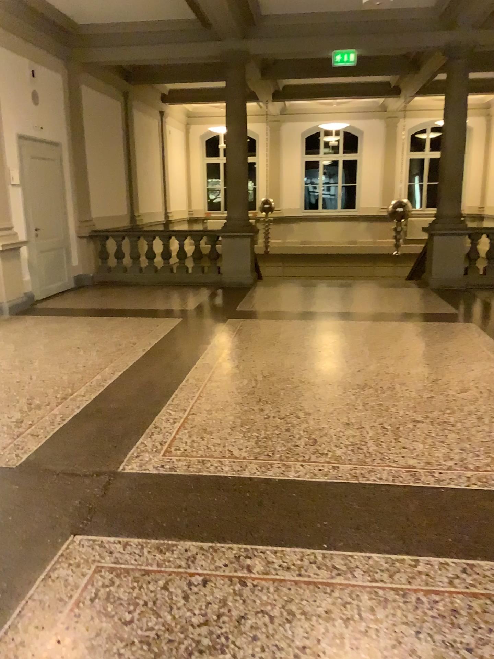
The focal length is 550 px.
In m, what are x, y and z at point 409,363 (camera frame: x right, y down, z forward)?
(1.31, 0.33, 4.41)

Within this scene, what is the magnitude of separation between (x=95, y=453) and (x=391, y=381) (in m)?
2.20

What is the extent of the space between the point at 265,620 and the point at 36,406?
96.2 inches

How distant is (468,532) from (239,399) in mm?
1857

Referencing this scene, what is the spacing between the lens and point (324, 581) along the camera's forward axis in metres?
2.00

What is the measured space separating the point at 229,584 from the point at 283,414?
5.31ft

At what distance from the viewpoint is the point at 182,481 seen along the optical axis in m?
2.70

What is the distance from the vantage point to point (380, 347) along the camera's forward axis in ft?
15.6

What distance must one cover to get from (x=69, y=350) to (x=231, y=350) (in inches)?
57.7

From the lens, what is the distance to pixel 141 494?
2586 millimetres

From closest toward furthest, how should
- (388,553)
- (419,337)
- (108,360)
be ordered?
1. (388,553)
2. (108,360)
3. (419,337)

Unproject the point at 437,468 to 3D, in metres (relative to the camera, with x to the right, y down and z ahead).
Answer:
(0.97, 0.74, 2.78)

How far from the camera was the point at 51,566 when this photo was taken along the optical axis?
210cm

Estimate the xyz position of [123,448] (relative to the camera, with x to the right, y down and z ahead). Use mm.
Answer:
(-692, 709, 3096)

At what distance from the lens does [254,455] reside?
9.82 feet

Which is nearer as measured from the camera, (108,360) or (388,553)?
(388,553)

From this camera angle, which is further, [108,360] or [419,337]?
[419,337]

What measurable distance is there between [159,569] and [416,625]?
932mm

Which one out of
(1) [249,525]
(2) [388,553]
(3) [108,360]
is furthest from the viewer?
(3) [108,360]

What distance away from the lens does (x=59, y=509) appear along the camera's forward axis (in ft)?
8.13

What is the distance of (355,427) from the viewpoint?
3326mm

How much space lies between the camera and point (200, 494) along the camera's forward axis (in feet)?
8.45
